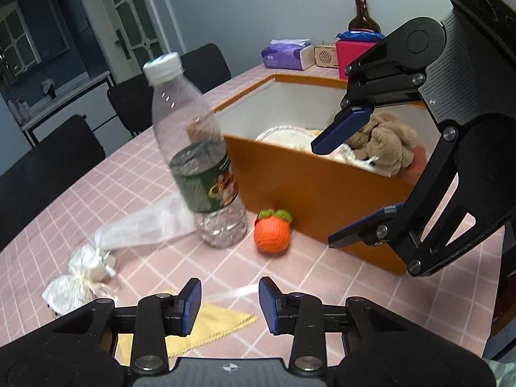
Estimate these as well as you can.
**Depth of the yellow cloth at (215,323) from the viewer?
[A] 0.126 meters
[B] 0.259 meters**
B

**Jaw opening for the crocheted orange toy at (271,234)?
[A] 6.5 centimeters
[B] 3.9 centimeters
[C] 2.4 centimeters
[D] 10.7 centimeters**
B

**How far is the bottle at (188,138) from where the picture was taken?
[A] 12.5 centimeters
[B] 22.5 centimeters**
B

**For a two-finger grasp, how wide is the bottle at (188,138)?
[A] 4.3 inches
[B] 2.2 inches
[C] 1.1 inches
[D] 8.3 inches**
B

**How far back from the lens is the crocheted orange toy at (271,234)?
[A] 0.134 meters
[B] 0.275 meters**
B

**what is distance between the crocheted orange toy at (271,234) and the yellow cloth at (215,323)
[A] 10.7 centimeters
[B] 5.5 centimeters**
A

